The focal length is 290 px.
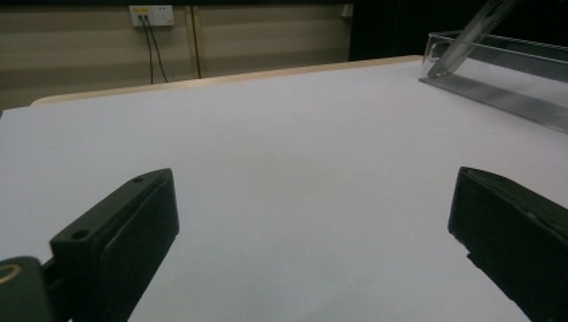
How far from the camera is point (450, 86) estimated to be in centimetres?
43.9

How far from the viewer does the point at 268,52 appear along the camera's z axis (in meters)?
1.649

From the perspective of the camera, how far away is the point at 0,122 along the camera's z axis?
0.306m

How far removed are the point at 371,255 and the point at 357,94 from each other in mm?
284

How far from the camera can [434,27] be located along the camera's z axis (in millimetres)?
1298

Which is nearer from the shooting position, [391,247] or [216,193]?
[391,247]

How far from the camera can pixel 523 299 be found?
0.223 ft

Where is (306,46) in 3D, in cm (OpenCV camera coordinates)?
(13.2, -69.5, 175.4)

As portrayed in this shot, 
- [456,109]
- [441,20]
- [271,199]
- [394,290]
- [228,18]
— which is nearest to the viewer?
[394,290]

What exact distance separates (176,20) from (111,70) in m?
0.364

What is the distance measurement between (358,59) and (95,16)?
118.4cm

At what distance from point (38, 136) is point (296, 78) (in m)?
0.331

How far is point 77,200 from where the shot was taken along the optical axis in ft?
0.698

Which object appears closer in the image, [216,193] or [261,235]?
[261,235]

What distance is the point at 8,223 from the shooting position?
192 mm

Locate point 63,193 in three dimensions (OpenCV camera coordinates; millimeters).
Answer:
(-166, 24, 218)

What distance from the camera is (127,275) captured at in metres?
0.068

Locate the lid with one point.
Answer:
(462, 40)
